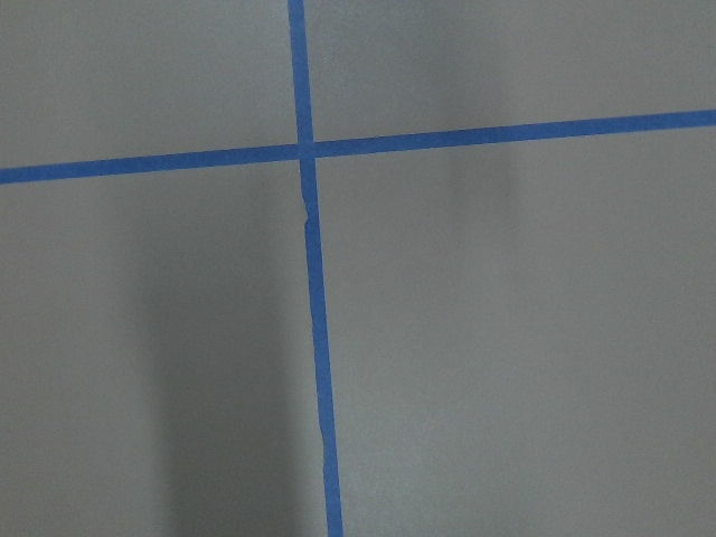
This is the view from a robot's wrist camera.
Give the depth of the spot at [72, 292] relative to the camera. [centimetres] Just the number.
33.7
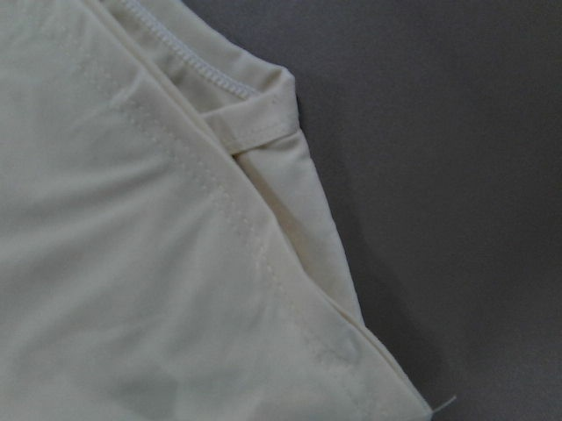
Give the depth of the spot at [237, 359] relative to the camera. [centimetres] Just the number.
15.1
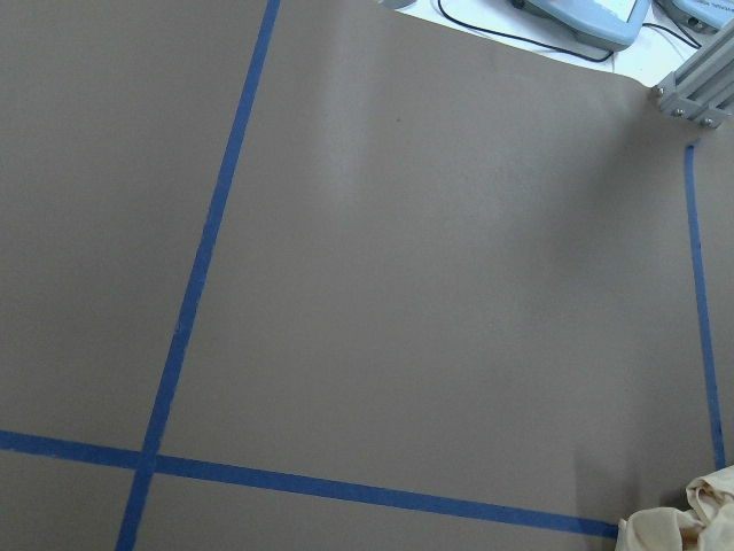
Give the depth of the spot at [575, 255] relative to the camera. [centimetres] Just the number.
43.1
